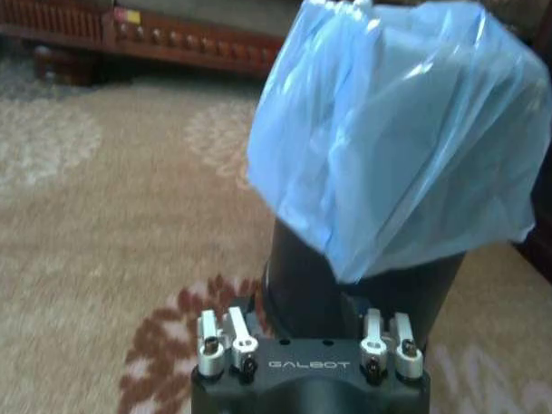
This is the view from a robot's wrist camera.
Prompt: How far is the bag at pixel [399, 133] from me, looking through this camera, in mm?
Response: Around 202 mm.

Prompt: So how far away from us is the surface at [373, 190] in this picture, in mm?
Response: Around 213 mm.

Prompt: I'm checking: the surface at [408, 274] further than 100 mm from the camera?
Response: Yes.

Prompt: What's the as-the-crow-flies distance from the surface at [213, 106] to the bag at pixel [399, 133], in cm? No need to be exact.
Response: Around 71 cm.

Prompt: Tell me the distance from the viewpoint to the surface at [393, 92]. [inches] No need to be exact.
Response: Around 8 in.

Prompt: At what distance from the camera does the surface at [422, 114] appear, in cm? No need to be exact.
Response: Around 20 cm.

